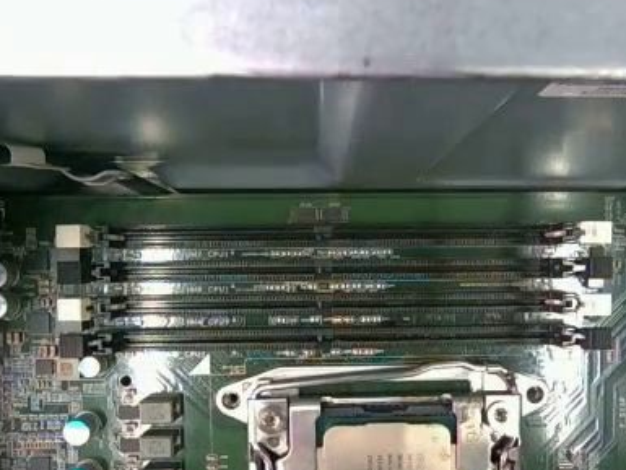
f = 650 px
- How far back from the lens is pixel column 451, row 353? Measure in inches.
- It's 7.8 in away.
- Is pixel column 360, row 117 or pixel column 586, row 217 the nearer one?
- That would be pixel column 360, row 117.
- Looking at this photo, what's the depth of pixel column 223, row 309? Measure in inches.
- I'd say 7.9 in.
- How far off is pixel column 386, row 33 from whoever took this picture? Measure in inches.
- 2.0 in from the camera.
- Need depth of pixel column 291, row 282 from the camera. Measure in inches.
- 7.9 in from the camera.
